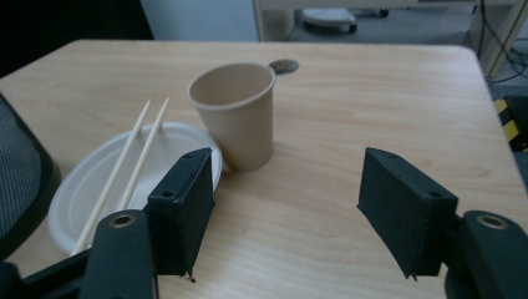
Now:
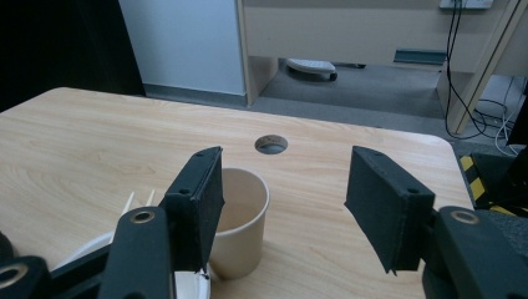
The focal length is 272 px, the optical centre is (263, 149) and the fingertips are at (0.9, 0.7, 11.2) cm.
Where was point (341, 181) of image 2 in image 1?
[353, 90]
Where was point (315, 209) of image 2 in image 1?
[326, 114]
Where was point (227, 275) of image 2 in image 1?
[240, 167]
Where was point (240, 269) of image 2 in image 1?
[253, 161]
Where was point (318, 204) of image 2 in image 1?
[329, 111]
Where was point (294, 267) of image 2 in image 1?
[304, 159]
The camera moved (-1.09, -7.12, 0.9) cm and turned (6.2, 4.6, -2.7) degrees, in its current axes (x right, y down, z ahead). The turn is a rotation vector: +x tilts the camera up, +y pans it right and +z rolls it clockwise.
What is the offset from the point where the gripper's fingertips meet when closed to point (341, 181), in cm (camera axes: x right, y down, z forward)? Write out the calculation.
In image 1: (353, 90)
Lens distortion: small
With the camera's turn undone = (353, 90) rotated by (-6.2, -4.6, 2.7) degrees = (330, 125)
Shift in y = 125 - 181 = -56 px
Pixels from centre = 125 - 149 = -24 px
Depth = (focal length * move down - pixels from centre * move ahead) / shift = (272 * (-7.12) - (-24) * 0.9) / (-56) = (-1936.64 - (-21.6)) / (-56) = -1915.04 / (-56) = 34.2 cm
Right of the camera ≈ 10.0 cm
Down from the camera ≈ 4.1 cm
From the fingertips = (right, down, depth) - fingertips = (10.0, 4.1, 34.2) - (0.9, 0.7, 11.2) = (9.1, 3.4, 23.0) cm
Between the fingers? no
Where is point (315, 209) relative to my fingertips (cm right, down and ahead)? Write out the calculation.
In image 1: (326, 114)
Lens distortion: small
With the camera's turn undone = (326, 114) rotated by (-6.2, -4.6, 2.7) degrees = (304, 146)
Shift in y = 146 - 209 = -63 px
Pixels from centre = 146 - 149 = -3 px
Depth = (focal length * move down - pixels from centre * move ahead) / shift = (272 * (-7.12) - (-3) * 0.9) / (-63) = (-1936.64 - (-2.7)) / (-63) = -1933.94 / (-63) = 30.7 cm
Right of the camera ≈ 6.0 cm
Down from the camera ≈ 6.9 cm
From the fingertips = (right, down, depth) - fingertips = (6.0, 6.9, 30.7) - (0.9, 0.7, 11.2) = (5.1, 6.2, 19.5) cm
Between the fingers? no
